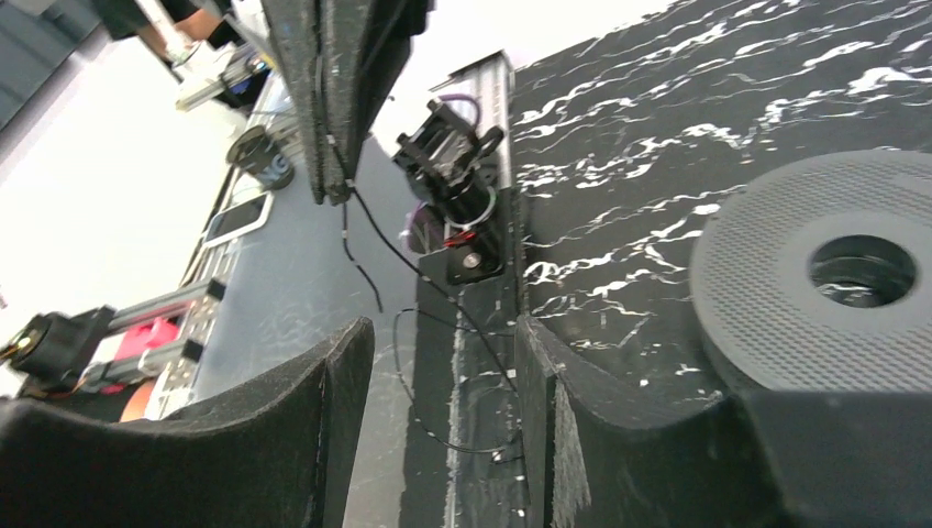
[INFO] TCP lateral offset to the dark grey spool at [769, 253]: 22.2 centimeters to the right.
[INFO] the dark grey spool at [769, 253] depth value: 33.1 centimeters.
